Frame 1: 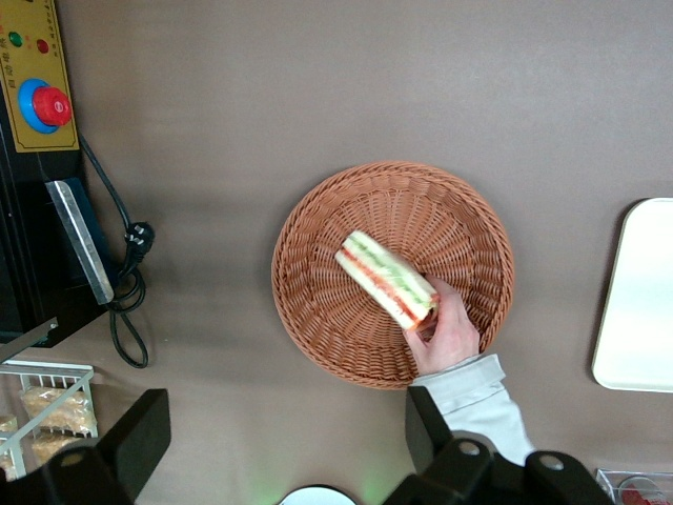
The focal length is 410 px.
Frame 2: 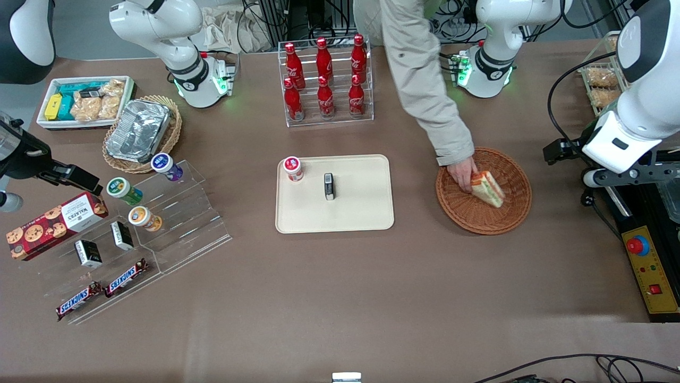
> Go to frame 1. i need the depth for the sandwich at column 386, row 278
about 46.5 cm
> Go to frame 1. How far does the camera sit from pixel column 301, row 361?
about 60.7 cm
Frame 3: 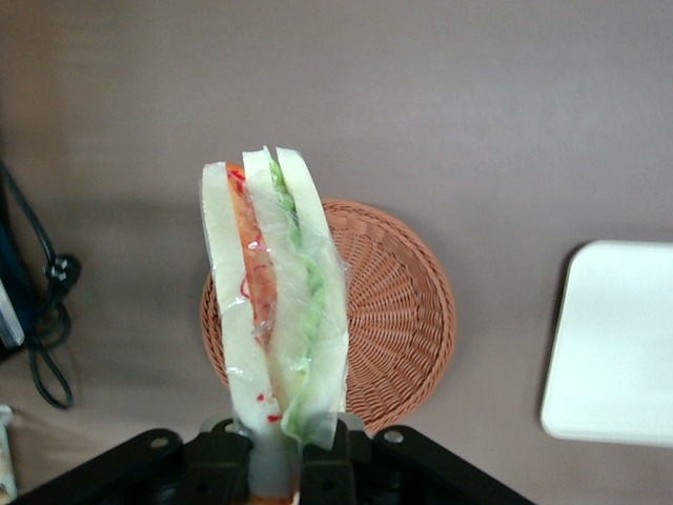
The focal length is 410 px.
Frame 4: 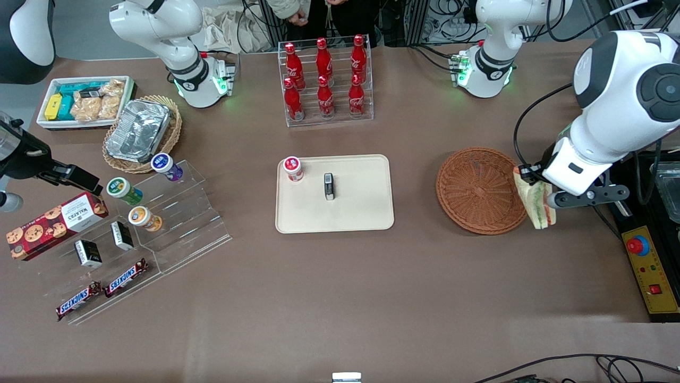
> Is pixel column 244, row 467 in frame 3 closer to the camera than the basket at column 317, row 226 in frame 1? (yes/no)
yes
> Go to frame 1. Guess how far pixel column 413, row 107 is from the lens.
about 49.1 cm
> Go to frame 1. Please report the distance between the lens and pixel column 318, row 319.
about 56.2 cm
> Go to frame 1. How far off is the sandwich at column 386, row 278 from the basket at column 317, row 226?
about 11.9 cm
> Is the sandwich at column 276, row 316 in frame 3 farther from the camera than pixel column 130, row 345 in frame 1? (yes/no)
no
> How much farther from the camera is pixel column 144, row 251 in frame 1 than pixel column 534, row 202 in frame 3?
8.6 cm
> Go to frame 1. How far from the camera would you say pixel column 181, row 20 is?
about 48.7 cm
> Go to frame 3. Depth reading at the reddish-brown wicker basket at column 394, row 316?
about 50.6 cm
